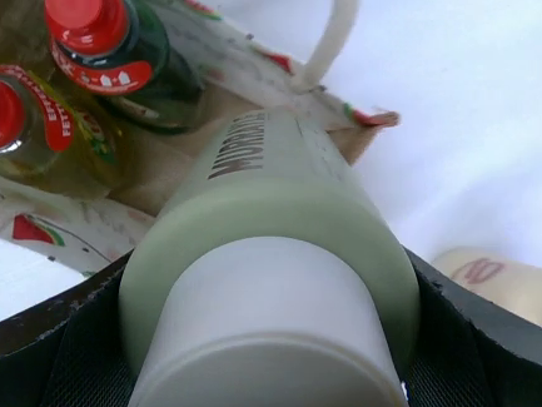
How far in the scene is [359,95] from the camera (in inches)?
15.88

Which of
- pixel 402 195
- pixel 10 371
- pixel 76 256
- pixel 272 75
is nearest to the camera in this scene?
pixel 10 371

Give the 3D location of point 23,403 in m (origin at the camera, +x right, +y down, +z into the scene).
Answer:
(-0.035, 0.028, 0.070)

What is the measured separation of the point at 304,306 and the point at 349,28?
0.14 meters

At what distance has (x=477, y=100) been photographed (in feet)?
1.37

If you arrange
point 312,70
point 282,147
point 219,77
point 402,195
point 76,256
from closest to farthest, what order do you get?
point 282,147, point 312,70, point 76,256, point 219,77, point 402,195

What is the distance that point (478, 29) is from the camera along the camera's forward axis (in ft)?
1.35

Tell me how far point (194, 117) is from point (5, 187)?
127 millimetres

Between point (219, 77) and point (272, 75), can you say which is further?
point (219, 77)

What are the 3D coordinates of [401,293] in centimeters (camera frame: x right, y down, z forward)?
(3.0, 2.0, 11.2)

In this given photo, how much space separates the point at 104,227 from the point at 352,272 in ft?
0.71

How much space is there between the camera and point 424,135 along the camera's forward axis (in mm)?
413

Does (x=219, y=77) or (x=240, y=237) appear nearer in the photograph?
(x=240, y=237)

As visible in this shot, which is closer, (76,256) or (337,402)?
(337,402)

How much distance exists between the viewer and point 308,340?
7.8 cm

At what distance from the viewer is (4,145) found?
0.659 ft

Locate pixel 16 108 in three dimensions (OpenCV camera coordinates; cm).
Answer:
(-10.1, -3.8, 19.5)

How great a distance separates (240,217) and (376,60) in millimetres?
333

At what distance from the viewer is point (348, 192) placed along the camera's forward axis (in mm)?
114

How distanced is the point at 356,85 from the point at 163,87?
199 mm

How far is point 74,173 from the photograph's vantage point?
256 millimetres

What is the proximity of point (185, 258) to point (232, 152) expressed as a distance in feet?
0.16

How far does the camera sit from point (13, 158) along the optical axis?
0.704 ft
